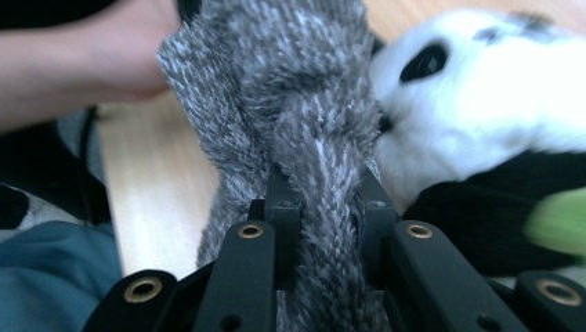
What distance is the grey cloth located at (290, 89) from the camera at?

In camera coordinates, the grey cloth located at (290, 89) has a depth of 8.7 centimetres.

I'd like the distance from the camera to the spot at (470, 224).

From the lens, the spot at (470, 224) is about 12.4 centimetres away.

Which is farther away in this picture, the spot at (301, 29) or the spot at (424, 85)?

Looking at the spot at (301, 29) and the spot at (424, 85), the one further back is the spot at (424, 85).

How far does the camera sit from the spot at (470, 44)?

The spot at (470, 44) appears at a camera distance of 13.5 centimetres.

